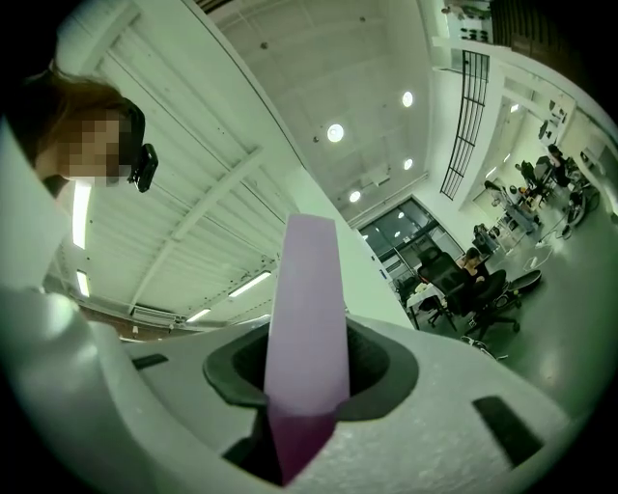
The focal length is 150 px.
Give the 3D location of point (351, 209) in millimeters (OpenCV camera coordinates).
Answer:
(1997, -1579, 6842)

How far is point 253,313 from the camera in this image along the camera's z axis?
5.085 m

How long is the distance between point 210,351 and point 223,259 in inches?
119.84

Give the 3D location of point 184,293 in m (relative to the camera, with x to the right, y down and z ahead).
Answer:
(-3.224, 1.323, 2.924)

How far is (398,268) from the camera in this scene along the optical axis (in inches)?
217.83

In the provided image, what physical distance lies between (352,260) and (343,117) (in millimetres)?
5190

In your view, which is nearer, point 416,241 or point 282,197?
point 282,197

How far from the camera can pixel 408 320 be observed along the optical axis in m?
0.588

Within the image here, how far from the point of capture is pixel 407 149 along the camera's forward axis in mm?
5103

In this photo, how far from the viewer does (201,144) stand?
1.122 meters

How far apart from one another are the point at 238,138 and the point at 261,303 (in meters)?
5.163

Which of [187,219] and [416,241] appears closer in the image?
[187,219]

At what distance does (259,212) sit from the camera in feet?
6.991

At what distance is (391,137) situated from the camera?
469.3 cm

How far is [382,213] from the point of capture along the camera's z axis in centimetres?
658.4

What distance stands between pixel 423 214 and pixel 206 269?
8.329 metres

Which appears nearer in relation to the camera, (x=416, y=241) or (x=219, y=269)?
(x=219, y=269)
